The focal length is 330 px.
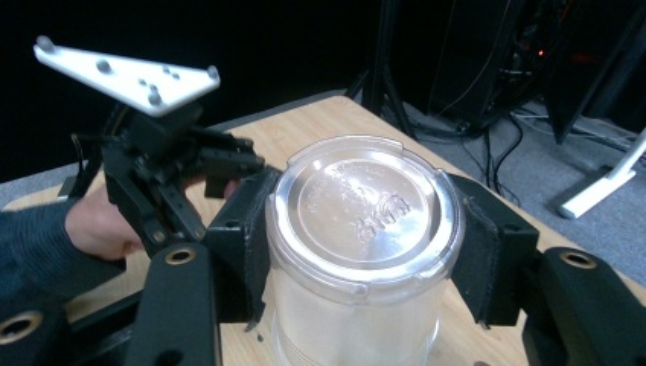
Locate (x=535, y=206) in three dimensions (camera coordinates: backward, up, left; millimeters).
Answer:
(-1301, -96, -843)

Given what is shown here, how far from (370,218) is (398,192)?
0.01 meters

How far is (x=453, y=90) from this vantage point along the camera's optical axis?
1538 mm

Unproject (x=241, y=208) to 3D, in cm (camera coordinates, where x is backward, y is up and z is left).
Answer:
(-7.5, -0.6, 1.8)

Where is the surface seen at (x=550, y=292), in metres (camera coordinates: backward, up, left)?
(-0.060, -0.020, -0.042)

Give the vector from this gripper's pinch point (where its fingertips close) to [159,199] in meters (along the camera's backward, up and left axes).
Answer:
(-0.097, -0.004, 0.112)

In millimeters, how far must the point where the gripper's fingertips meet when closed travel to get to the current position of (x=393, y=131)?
524

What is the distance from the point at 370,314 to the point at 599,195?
164.1cm

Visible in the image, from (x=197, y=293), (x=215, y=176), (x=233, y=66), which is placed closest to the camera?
(x=197, y=293)

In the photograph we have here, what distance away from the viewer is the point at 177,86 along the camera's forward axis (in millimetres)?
195

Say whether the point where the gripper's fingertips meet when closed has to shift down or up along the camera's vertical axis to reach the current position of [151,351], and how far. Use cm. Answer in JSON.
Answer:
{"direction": "down", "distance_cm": 1.7}

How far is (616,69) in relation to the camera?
1.64 meters

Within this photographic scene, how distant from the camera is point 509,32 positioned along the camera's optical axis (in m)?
1.28

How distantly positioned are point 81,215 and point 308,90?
1.32 meters

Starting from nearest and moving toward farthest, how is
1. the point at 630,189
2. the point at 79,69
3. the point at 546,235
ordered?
the point at 79,69
the point at 546,235
the point at 630,189

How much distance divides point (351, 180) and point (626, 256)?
1492 millimetres

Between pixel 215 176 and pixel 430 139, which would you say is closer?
pixel 215 176

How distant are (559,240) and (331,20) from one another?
1.22m

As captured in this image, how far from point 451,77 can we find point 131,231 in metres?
1.55

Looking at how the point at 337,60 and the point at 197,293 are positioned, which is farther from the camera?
the point at 337,60

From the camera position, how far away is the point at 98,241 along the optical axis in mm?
254

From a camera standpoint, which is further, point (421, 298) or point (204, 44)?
point (204, 44)

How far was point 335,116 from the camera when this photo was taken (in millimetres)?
649

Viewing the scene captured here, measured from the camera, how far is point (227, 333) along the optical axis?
0.33m

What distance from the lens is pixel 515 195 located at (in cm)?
134.8

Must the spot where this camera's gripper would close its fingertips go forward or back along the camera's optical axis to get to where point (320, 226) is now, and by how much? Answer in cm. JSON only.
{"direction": "back", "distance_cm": 3.6}

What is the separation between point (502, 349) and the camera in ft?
1.05
